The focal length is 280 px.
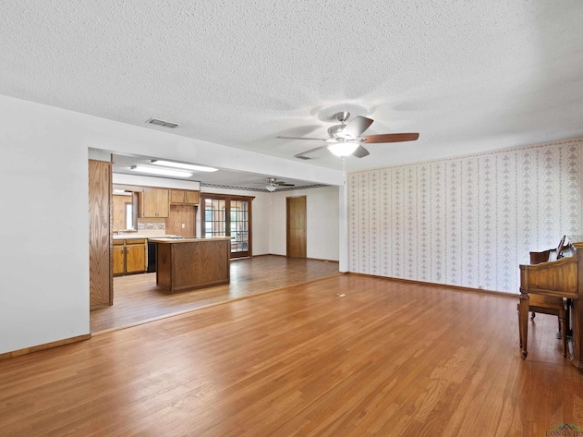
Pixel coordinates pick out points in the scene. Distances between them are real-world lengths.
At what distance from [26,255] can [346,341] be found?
10.6 ft

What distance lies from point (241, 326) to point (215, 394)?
1290 mm

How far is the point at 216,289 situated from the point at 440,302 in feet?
12.2

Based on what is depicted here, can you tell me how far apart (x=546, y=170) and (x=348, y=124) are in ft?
12.1

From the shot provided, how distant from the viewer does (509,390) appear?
205 centimetres

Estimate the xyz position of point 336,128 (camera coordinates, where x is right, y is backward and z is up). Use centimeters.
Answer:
(50, -315, 100)

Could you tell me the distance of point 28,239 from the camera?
272 cm

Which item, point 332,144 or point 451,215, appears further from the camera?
point 451,215

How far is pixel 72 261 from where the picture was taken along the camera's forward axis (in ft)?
9.72

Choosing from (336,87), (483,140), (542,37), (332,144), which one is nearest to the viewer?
(542,37)

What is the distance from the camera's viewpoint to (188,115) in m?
3.14

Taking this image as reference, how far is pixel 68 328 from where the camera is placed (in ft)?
9.57

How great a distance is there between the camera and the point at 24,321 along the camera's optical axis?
2.69 meters

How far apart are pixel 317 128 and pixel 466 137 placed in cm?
218

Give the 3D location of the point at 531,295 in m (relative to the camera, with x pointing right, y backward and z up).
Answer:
(2.29, -2.70, -0.73)

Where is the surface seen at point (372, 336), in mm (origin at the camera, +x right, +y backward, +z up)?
(863, -3005, -1255)

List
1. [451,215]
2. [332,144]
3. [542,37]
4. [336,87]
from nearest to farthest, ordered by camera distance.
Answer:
1. [542,37]
2. [336,87]
3. [332,144]
4. [451,215]

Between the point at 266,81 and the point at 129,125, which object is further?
the point at 129,125

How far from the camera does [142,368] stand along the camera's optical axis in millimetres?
2391

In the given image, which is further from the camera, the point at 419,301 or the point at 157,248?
the point at 157,248

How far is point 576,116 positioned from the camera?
10.6 feet

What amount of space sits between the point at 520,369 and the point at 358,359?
132 centimetres

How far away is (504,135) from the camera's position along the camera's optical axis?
3.89m
